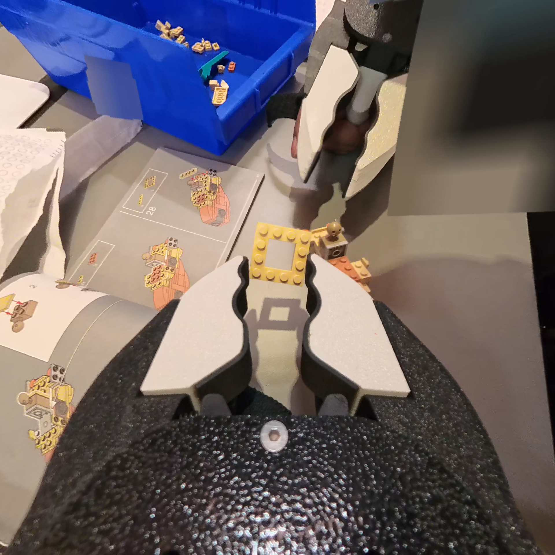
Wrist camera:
depth reading for the point at (x=448, y=509) - 4.0 centimetres
the yellow frame plate seen at (x=280, y=257) depth value - 21.9 centimetres
depth of the point at (x=341, y=386) - 6.4 centimetres
the point at (x=135, y=146)/the point at (x=118, y=289) farther from lens - the point at (x=135, y=146)
less depth (the point at (x=44, y=431) vs the point at (x=161, y=243)) - the point at (x=44, y=431)
line length the point at (x=161, y=243) to the yellow frame plate seen at (x=280, y=257) - 11.3 centimetres
the point at (x=521, y=270) camera distance - 21.9 centimetres
